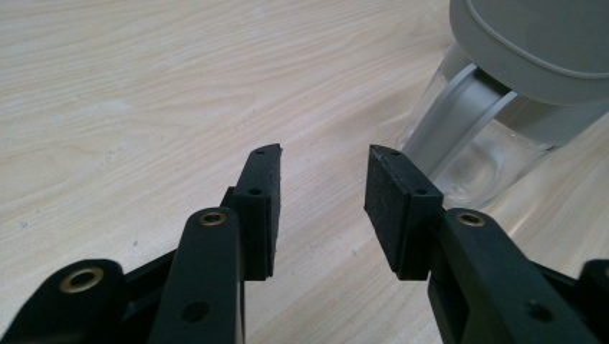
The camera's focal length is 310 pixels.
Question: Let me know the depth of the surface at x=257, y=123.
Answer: 21.6cm

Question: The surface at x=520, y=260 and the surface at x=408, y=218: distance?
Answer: 2.6cm

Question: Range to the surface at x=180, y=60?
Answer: 24.2cm

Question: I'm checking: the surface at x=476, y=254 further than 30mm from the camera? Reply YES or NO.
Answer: YES

